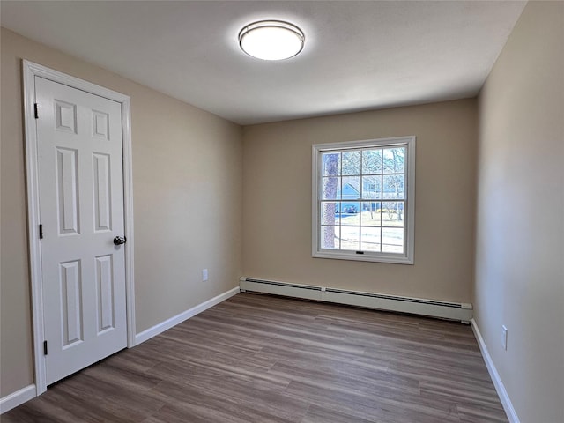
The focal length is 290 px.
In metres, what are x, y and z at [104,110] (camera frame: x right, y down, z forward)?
(-1.47, -0.83, 2.43)

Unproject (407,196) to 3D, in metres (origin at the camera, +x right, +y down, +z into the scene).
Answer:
(1.47, -0.18, 3.45)

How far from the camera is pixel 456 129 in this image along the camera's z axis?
3.21 m

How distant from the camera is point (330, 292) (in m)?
3.80

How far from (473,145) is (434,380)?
7.77ft

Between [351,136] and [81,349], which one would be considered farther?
[351,136]

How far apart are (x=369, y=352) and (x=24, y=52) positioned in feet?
11.2

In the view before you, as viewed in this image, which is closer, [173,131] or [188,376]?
[188,376]

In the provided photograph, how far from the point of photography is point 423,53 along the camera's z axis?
2.16 metres

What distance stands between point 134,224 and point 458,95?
3.48 metres

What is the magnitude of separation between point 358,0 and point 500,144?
149cm

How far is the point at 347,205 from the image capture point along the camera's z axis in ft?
12.4

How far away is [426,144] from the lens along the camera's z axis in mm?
3344

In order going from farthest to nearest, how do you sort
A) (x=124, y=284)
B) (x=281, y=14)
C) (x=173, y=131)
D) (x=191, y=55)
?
(x=173, y=131), (x=124, y=284), (x=191, y=55), (x=281, y=14)

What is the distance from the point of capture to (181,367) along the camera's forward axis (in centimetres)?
237

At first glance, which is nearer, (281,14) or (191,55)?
(281,14)

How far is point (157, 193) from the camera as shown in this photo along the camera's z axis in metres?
2.95

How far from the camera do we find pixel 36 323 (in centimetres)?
200

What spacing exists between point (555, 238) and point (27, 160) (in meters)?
2.95

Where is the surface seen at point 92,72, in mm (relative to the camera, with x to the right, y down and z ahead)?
(-1503, -1104, 2344)

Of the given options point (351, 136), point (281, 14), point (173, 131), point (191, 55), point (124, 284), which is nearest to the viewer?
point (281, 14)

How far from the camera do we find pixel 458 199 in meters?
3.22

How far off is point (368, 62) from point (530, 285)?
72.1 inches
